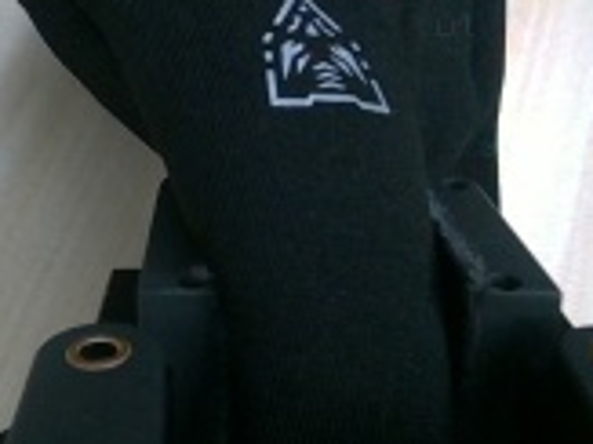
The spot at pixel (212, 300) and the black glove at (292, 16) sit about 3 cm from each other.
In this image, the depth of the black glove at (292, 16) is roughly 9 cm.
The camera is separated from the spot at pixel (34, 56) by 16 cm.
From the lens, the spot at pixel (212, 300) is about 8 cm away.
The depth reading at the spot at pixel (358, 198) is 9 cm.
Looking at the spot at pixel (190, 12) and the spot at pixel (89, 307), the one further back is the spot at pixel (89, 307).
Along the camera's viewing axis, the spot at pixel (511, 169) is 19 cm out.
